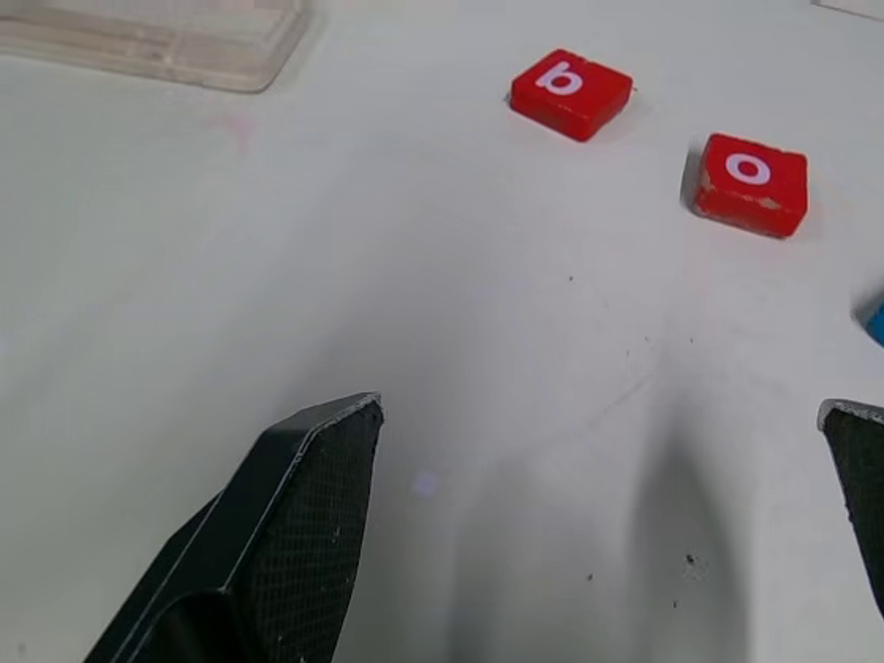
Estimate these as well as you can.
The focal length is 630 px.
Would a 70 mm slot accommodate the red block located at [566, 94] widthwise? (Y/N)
Y
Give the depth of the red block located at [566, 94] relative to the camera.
19.7 cm
